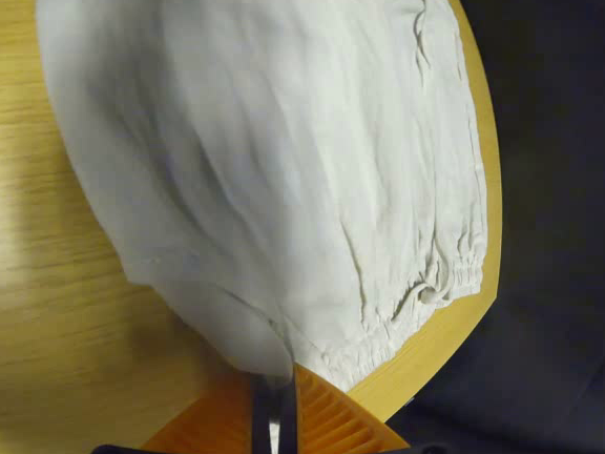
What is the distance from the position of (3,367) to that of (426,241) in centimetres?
24.3

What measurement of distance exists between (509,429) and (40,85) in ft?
2.115

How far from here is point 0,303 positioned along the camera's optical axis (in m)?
0.070

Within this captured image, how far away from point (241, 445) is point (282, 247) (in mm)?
85

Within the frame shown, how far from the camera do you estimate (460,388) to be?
1.461 feet

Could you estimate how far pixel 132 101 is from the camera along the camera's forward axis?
92mm

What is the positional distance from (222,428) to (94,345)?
0.176 ft

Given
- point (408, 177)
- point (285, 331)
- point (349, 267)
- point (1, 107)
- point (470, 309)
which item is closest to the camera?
point (1, 107)

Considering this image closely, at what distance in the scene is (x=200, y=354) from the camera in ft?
0.398

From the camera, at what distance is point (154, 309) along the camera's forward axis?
109 millimetres

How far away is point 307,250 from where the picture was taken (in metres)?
0.142

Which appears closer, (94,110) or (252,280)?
(94,110)

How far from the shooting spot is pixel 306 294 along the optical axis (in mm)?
145

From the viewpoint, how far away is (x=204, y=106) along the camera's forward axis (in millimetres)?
106

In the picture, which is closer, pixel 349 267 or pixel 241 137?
pixel 241 137

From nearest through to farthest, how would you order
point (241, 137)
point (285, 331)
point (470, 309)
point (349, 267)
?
point (241, 137), point (285, 331), point (349, 267), point (470, 309)

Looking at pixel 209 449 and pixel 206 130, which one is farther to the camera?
pixel 206 130

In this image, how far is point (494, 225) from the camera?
0.405 m

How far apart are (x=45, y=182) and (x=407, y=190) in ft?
0.611

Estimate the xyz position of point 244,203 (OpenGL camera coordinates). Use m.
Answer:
(-0.021, 0.010, -0.121)

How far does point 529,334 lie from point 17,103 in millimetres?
595

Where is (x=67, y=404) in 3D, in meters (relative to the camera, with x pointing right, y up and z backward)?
(-0.082, -0.074, -0.083)

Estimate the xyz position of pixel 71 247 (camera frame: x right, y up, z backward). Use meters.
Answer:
(-0.072, -0.008, -0.088)
